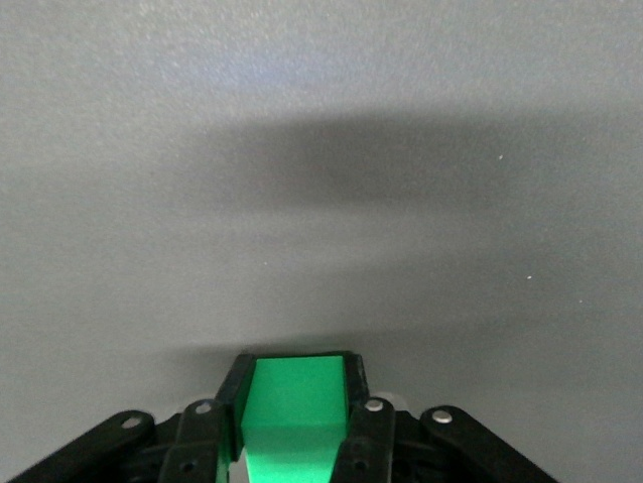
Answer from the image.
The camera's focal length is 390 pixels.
Distance of the spot at (35, 43) relative to the spot at (468, 333)? Use millimeters. A rough figure will do.
170
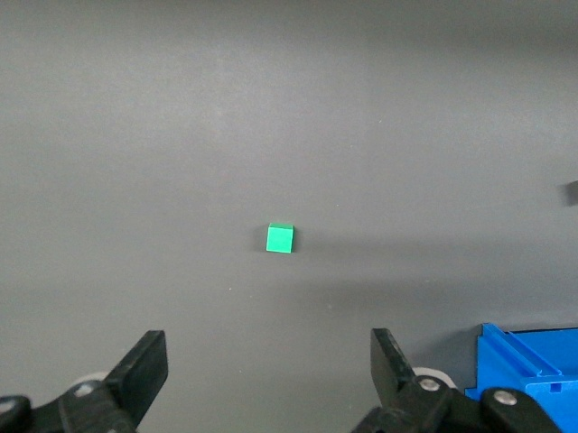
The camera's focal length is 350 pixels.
Distance of the spot at (430, 178) relative to the spot at (321, 113)? Use millimeters. A rough figure will do.
188
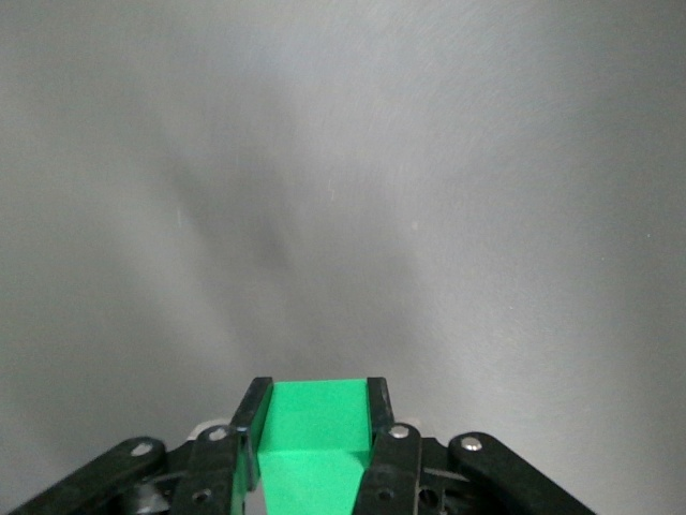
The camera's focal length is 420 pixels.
Distance of the spot at (476, 350) relative to the spot at (465, 413)? Use millimeters. A rough figure will do.
45
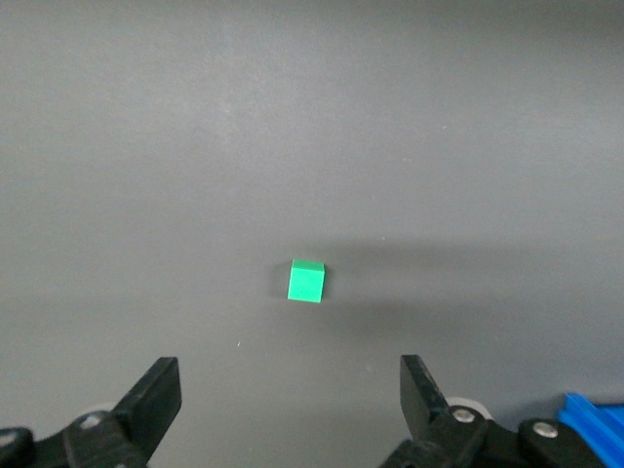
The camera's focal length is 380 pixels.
Distance of the spot at (57, 259) relative to the spot at (204, 211)? Use millimeters. A rough figure will do.
178
